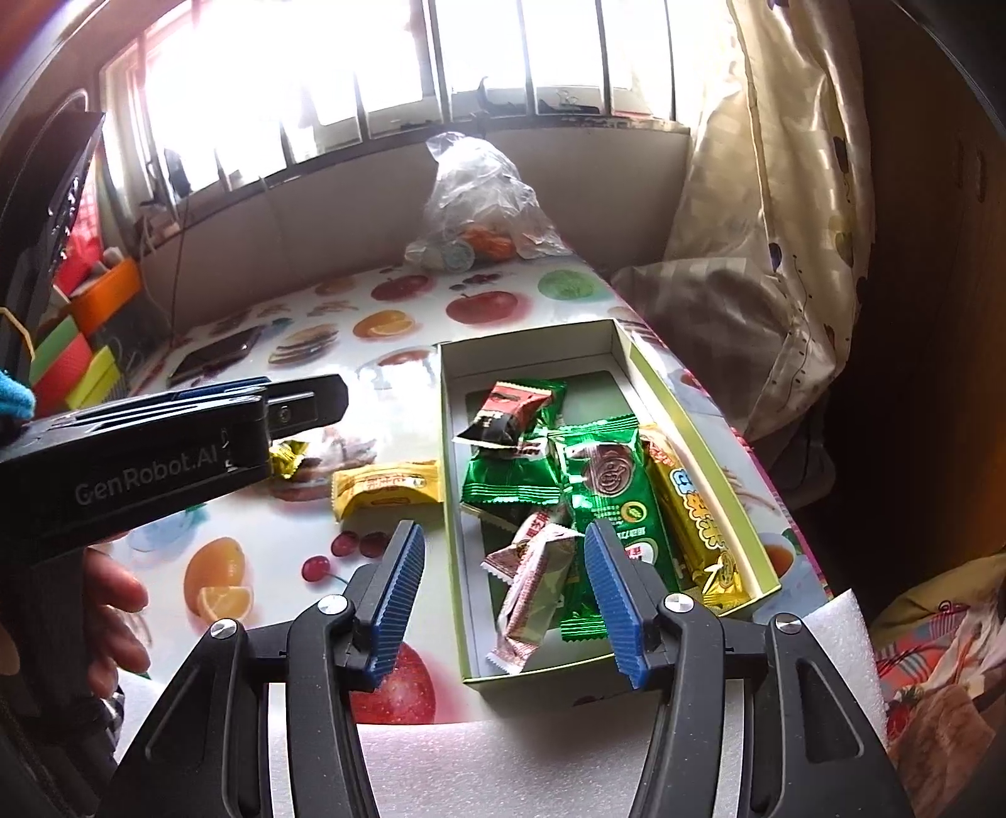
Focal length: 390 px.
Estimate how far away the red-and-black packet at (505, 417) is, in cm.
23.9
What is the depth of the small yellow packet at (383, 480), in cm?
23.8
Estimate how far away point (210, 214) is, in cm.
47.9
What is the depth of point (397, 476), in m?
0.231
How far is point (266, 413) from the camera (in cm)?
7.5
